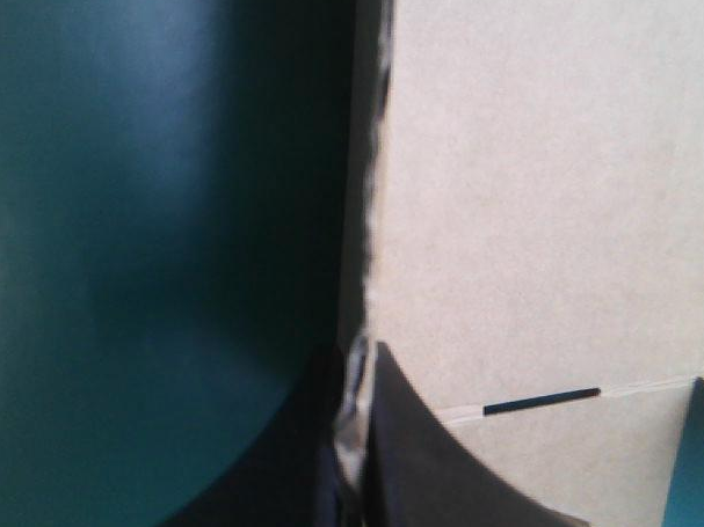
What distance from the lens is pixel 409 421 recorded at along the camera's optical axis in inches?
3.41

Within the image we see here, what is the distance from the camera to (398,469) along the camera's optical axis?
0.242 ft

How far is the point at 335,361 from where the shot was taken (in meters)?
0.11

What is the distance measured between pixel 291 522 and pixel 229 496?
0.01m

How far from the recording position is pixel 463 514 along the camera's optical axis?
6.3 cm

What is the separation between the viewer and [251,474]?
0.241 feet

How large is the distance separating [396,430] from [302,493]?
2.0cm

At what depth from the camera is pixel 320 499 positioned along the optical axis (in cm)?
6.8

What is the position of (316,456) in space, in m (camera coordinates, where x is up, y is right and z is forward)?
(-0.026, -0.005, 0.078)

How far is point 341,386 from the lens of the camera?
0.330 feet

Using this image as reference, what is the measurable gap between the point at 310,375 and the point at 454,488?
0.123 ft

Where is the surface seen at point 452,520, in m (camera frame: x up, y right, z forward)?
(-0.027, 0.011, 0.062)

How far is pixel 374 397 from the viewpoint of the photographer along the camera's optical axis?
0.09m

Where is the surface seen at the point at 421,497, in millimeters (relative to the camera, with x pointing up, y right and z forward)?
(-27, 8, 67)

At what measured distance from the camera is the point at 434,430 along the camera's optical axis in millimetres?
84
